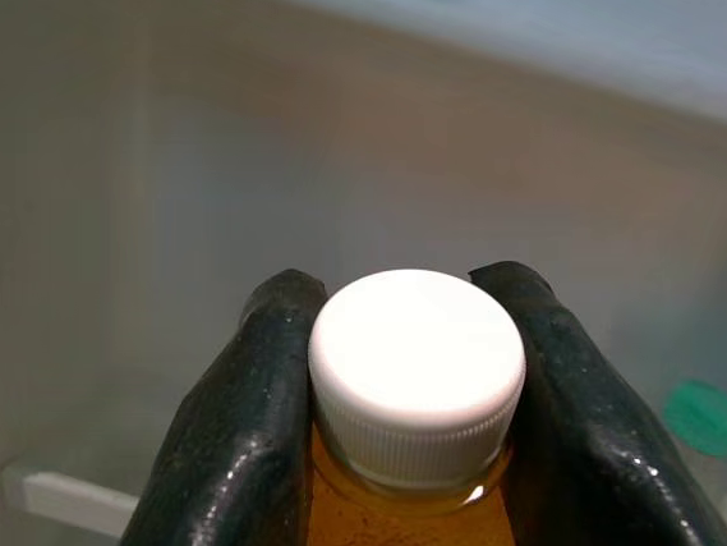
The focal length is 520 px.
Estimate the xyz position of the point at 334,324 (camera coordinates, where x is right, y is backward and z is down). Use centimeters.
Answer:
(-0.4, -6.8, 0.7)

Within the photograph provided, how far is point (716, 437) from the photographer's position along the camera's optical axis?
20.3 cm

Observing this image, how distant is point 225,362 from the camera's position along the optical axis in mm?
66

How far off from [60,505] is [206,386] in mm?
225

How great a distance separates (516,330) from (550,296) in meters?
0.016

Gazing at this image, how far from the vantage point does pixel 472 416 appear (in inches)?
2.32

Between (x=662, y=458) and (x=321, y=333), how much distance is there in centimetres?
4.1

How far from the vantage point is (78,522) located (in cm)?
24.0

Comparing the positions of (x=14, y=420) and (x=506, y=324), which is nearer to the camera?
(x=506, y=324)

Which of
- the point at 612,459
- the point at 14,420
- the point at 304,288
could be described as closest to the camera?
the point at 612,459

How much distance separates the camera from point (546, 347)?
0.068 meters

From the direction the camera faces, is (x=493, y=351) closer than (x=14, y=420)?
Yes

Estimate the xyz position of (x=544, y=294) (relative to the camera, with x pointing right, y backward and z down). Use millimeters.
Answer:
(28, -79, 3)

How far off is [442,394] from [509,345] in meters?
0.012

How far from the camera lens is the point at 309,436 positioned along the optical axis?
0.065 metres

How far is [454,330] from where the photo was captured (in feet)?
0.217

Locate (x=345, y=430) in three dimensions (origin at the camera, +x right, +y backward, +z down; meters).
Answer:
(-0.002, -0.062, 0.019)

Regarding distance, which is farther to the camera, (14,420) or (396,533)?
(14,420)

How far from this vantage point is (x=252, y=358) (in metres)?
0.065

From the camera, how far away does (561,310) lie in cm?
7.4

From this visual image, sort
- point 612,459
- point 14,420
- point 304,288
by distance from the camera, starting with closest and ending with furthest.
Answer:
point 612,459, point 304,288, point 14,420
